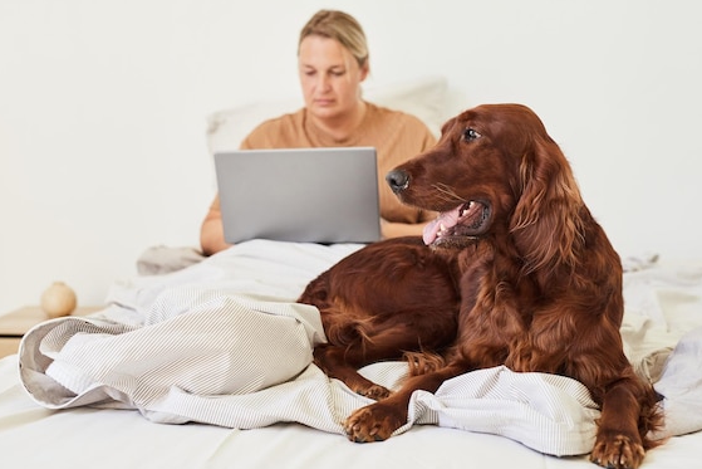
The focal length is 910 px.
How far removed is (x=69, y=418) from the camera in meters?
1.45

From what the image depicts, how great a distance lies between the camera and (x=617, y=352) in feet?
5.02

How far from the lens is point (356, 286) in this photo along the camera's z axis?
1.82 m

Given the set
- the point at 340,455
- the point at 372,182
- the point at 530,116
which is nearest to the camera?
the point at 340,455

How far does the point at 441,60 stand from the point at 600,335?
2.03 metres

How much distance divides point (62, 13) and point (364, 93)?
52.5 inches

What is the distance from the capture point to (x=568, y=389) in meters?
1.47

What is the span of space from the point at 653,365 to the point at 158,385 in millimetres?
957

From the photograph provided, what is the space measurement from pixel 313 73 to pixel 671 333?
1.34 m

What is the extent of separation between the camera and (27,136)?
3.67 meters

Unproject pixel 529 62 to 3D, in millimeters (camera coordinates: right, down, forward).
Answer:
(650, -627, 3305)

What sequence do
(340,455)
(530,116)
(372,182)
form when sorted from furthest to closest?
1. (372,182)
2. (530,116)
3. (340,455)

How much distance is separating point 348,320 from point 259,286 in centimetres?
34

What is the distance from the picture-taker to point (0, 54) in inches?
144

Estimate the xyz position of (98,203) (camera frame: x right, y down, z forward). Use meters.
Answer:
(-1.02, -0.13, 3.65)

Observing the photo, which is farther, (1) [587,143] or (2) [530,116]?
(1) [587,143]

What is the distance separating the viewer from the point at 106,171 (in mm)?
3626

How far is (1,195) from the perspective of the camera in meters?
3.72

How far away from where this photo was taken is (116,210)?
3.64m

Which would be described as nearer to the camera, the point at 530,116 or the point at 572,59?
the point at 530,116

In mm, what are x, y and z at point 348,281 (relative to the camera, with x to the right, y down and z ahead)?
(-5, 94, 1840)

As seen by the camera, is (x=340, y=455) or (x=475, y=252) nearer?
(x=340, y=455)

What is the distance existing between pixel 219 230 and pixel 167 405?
1.35 meters
